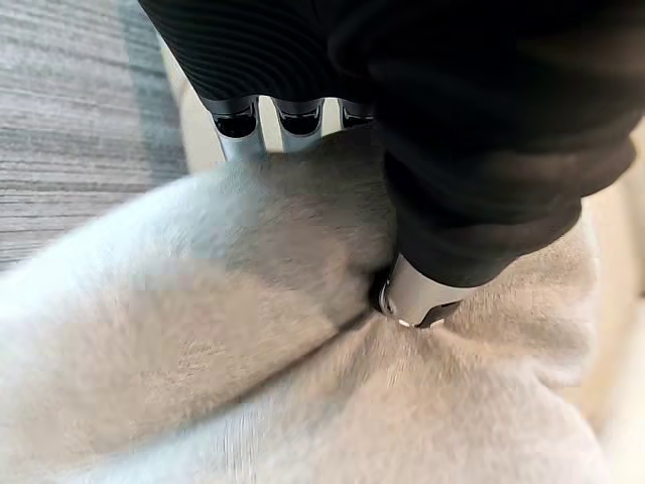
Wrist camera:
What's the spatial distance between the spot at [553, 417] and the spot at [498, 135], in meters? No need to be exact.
0.09 meters
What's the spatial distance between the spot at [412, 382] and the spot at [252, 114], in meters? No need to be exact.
0.10 meters
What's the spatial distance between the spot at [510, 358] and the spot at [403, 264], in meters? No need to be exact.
0.05 meters
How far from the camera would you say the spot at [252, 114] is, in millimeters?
104 millimeters
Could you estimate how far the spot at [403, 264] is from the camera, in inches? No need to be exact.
3 inches
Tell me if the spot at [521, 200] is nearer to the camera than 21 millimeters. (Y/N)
N
